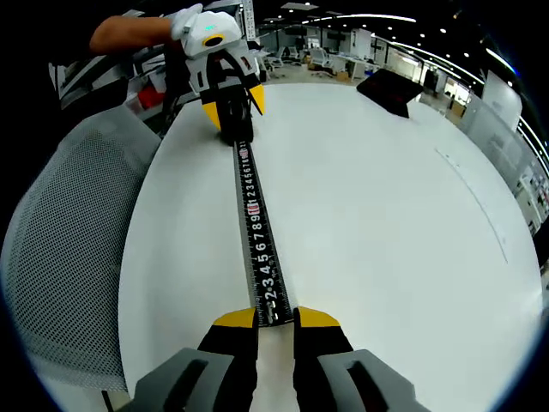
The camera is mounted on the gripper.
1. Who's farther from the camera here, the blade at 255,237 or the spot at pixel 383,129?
the spot at pixel 383,129
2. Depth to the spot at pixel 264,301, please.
11.9 centimeters
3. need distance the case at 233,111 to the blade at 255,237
19.0 centimeters
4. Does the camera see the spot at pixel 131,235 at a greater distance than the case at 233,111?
no
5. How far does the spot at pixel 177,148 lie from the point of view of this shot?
27.5 centimeters
